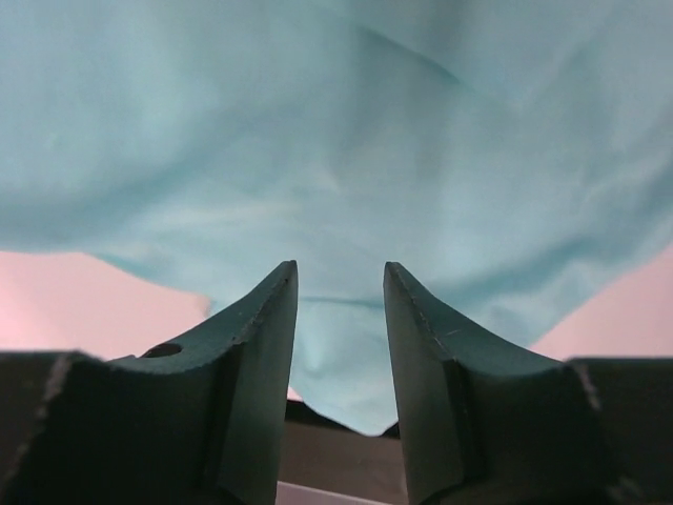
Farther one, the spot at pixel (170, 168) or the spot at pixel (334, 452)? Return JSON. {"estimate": "spot at pixel (334, 452)"}
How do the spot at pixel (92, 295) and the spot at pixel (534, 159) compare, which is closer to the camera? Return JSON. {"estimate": "spot at pixel (534, 159)"}
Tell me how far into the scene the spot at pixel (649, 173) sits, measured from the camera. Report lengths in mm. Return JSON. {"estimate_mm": 169}
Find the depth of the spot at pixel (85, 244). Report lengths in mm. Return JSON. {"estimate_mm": 278}
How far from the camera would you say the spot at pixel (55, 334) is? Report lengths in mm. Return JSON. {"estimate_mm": 353}
